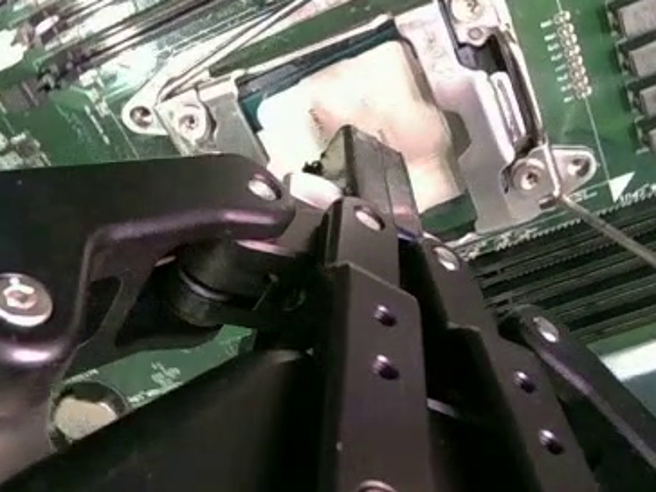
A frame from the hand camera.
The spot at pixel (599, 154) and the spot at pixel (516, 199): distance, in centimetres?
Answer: around 2.3 cm
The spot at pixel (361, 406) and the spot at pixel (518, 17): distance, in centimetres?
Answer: around 11.7 cm
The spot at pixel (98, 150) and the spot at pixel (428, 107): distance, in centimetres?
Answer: around 8.4 cm
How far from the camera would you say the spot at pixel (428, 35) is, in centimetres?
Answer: around 14.9 cm
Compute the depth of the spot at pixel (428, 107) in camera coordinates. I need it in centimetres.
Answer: around 16.5 cm
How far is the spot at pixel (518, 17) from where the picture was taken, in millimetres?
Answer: around 162 mm
